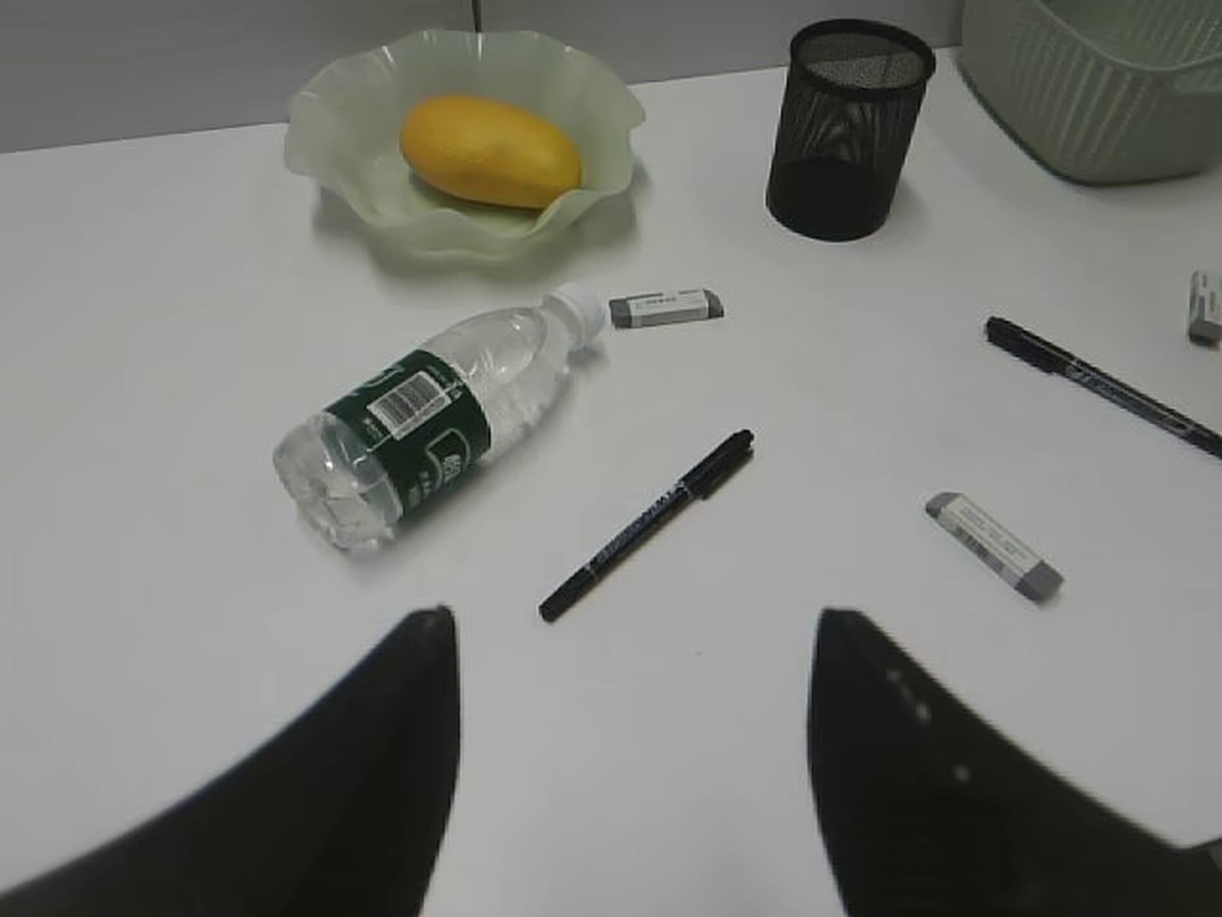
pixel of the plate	[342, 136]
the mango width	6.1cm.
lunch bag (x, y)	Not found.
